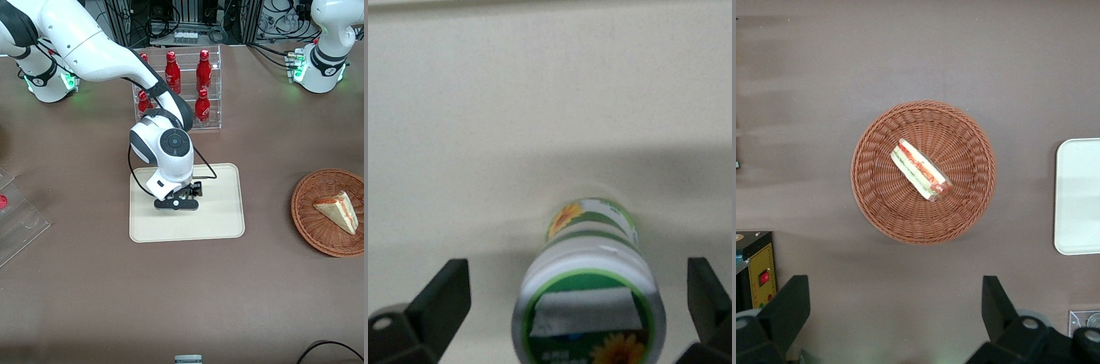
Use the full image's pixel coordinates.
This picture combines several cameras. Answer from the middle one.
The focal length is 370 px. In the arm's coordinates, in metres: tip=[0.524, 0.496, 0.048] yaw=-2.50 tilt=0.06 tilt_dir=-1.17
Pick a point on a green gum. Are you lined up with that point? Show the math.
Green gum: pixel (588, 301)
Going straight down, the gripper lands at: (580, 260)
Gap right in the picture ≈ 0.004 m
Gap up in the picture ≈ 0.000 m
Picture right, in the arm's axes = (cos(yaw), sin(yaw)) = (cos(-2.50), sin(-2.50)) = (-0.801, -0.598)
Picture up, in the arm's axes = (-sin(yaw), cos(yaw)) = (0.598, -0.801)
Move = gap right × picture right + gap up × picture up = 0.004 × (-0.801, -0.598) + 0.000 × (0.598, -0.801) = (-0.003, -0.002) m
New position = tip + move = (0.524, 0.496) + (-0.003, -0.002) = (0.521, 0.494) m
Distance to move = √((-0.003)² + (-0.002)²) = 0.004 m
Lined up (within 0.02 m)? 0.004 < 0.02, so yes
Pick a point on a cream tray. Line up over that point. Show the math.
Cream tray: pixel (580, 75)
Going straight down, the gripper lands at: (580, 260)
Gap right in the picture ≈ -0.002 m
Gap up in the picture ≈ 0.081 m
Picture right, in the arm's axes = (cos(yaw), sin(yaw)) = (cos(-2.50), sin(-2.50)) = (-0.801, -0.598)
Picture up, in the arm's axes = (-sin(yaw), cos(yaw)) = (0.598, -0.801)
Move = gap right × picture right + gap up × picture up = -0.002 × (-0.801, -0.598) + 0.081 × (0.598, -0.801) = (0.050, -0.064) m
New position = tip + move = (0.524, 0.496) + (0.050, -0.064) = (0.574, 0.432) m
Distance to move = √(0.050² + (-0.064)²) = 0.081 m
Already lined up (within 0.02 m)? 0.081 ≥ 0.02, so no
